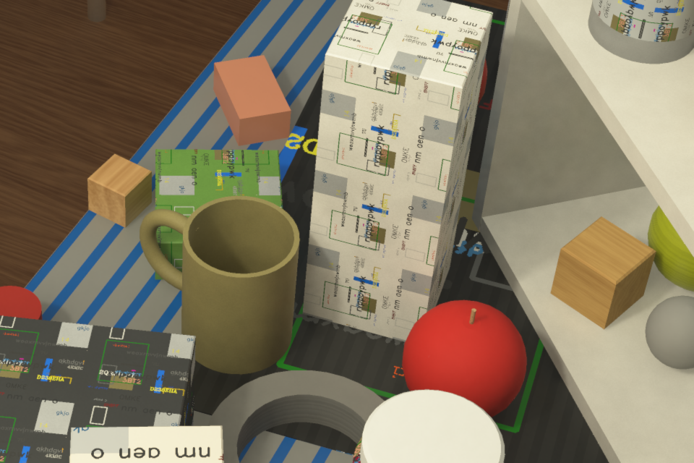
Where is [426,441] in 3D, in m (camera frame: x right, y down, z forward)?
(0.036, 0.096, 0.789)

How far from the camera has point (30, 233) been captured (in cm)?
230.6

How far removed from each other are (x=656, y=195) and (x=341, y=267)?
0.214 metres

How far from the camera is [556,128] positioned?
105.8 cm

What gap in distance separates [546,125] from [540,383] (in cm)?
15.9

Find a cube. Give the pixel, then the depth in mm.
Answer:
[602, 272], 1007 mm

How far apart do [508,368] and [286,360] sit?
0.138 metres

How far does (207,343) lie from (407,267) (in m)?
0.122

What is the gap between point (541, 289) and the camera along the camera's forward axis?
1051 millimetres

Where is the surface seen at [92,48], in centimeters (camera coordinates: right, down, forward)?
(-38.2, -27.5, 259.5)

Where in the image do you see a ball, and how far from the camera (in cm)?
(672, 332), 98.5 cm

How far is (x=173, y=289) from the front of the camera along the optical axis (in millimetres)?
1044

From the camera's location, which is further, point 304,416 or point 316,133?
point 316,133

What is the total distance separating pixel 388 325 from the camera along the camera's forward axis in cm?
102.1

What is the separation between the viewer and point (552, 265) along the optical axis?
41.96 inches

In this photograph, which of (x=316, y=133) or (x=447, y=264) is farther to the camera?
(x=316, y=133)

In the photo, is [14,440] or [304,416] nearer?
[14,440]

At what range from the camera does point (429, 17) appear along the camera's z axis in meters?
0.926

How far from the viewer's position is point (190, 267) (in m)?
0.958
